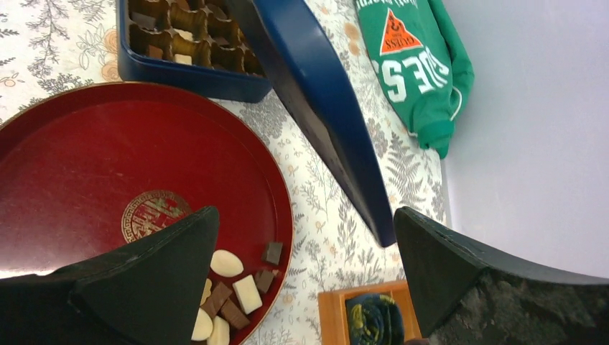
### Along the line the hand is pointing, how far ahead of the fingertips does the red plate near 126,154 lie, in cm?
14.6 centimeters

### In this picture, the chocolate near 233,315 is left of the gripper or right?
left

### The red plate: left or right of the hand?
left

